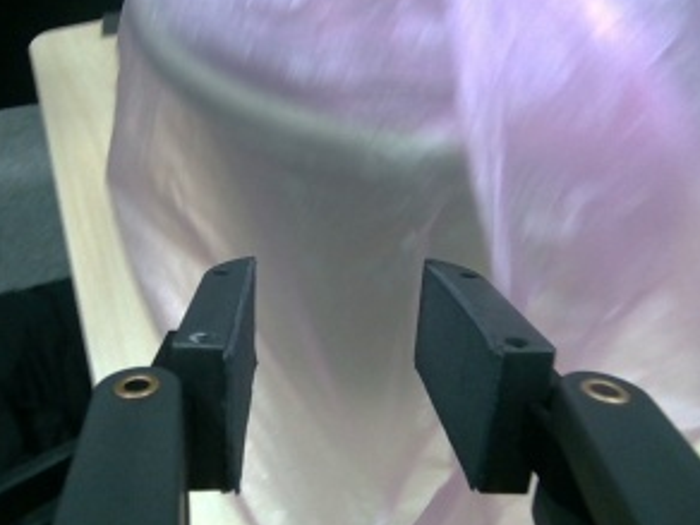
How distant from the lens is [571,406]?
0.223ft

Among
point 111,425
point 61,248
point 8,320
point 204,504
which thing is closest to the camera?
point 111,425

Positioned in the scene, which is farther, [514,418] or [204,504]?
[204,504]

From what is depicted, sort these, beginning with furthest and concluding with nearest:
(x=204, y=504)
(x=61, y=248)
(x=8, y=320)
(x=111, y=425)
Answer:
(x=61, y=248), (x=8, y=320), (x=204, y=504), (x=111, y=425)

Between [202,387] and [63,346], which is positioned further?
[63,346]

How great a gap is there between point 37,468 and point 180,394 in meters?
0.019

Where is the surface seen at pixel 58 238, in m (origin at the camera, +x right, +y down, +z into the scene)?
(-0.701, -0.058, 1.179)

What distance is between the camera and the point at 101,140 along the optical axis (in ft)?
1.366

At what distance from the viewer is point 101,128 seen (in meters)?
0.427

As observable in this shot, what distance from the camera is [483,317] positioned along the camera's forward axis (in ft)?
0.271

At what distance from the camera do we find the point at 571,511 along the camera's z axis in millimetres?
70

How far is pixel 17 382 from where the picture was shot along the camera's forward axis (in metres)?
0.383

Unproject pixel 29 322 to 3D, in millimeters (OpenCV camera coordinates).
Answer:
(-272, 51, 413)

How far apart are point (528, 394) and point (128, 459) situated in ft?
0.172

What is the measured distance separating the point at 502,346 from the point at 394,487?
215mm

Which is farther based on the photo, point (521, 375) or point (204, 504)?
point (204, 504)

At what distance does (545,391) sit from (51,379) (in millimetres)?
430

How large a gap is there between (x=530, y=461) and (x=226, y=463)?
4.3 cm

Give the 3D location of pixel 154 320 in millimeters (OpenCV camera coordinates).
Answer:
(-121, 36, 311)

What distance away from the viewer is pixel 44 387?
39.4 cm

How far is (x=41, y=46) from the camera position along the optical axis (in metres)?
0.500

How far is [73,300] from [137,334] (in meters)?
0.182

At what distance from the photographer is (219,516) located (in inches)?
9.86
